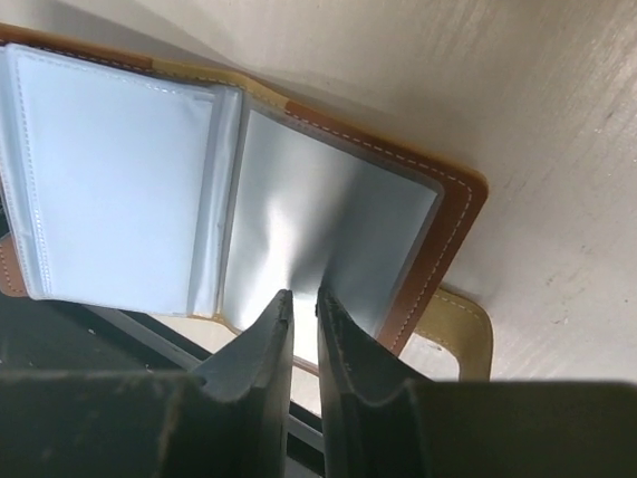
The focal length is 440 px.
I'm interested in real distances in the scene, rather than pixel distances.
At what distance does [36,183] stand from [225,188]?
0.061m

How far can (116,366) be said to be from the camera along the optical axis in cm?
23.7

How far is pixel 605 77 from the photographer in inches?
3.85

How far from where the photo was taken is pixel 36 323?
0.246m

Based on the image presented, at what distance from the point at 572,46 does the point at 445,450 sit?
0.327 feet

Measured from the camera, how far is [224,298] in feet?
0.571

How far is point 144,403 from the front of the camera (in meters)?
0.032

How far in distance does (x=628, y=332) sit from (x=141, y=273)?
16.0cm

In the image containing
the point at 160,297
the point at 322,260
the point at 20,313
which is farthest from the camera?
the point at 20,313

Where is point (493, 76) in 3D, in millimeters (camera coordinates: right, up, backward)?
(42, 39, -105)

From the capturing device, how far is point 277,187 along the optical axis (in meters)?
0.139

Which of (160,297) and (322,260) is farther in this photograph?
(160,297)

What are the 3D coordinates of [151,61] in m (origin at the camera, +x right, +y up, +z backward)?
(-0.049, 0.052, -0.126)

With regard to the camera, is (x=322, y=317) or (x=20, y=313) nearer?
(x=322, y=317)

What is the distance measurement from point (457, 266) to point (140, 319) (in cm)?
16.3

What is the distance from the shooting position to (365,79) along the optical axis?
118mm

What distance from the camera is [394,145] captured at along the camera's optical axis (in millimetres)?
118

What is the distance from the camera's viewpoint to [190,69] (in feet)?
0.422

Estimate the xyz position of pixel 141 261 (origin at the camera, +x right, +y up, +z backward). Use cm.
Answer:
(-6.6, -0.8, -15.9)

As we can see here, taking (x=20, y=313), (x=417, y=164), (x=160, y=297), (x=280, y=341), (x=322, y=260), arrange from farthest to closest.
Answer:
1. (x=20, y=313)
2. (x=160, y=297)
3. (x=322, y=260)
4. (x=417, y=164)
5. (x=280, y=341)

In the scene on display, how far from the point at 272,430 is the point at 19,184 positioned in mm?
119

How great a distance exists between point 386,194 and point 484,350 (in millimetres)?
58

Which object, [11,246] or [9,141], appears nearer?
[9,141]
